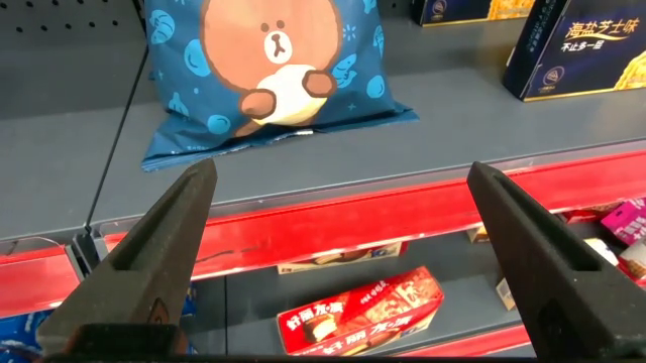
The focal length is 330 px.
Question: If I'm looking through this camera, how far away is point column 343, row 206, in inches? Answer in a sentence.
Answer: In camera coordinates, point column 343, row 206 has a depth of 9.0 in.

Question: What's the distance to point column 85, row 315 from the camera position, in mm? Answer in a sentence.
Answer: In this image, the depth of point column 85, row 315 is roughly 65 mm.

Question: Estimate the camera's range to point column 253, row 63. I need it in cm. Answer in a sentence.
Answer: The distance between the lens and point column 253, row 63 is 21.6 cm.

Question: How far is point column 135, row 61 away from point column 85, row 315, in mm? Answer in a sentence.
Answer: Between point column 135, row 61 and point column 85, row 315, the distance is 376 mm.

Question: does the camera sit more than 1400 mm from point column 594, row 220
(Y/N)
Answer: N.

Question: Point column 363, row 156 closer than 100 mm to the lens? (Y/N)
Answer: N.

